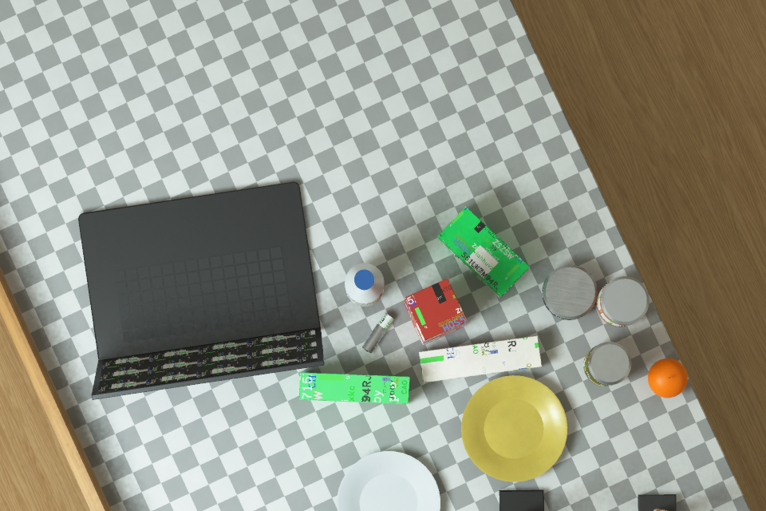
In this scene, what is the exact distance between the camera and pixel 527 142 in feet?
16.179

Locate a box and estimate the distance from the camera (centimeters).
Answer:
(483, 252), 484.4 centimeters

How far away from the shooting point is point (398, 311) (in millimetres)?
4914

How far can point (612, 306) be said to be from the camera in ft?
15.765

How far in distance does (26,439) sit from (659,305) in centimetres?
114.6

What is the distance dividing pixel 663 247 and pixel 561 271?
2.396ft

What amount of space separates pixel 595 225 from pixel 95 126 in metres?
0.800

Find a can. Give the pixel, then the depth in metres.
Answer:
[607,364], 4.788 metres

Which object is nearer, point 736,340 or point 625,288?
point 625,288

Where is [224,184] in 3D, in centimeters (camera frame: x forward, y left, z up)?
(492.7, 24.8, 11.1)

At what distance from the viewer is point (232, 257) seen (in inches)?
193.17

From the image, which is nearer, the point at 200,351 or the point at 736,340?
the point at 200,351

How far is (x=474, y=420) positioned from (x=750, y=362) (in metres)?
0.847

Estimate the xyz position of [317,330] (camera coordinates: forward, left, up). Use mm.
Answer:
(4879, 101, -117)

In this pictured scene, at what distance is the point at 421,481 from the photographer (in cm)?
488.5

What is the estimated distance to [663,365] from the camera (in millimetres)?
4860

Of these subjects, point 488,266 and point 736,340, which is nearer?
point 488,266

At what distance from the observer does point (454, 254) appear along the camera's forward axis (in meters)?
4.896

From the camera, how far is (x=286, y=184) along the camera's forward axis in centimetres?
491.5
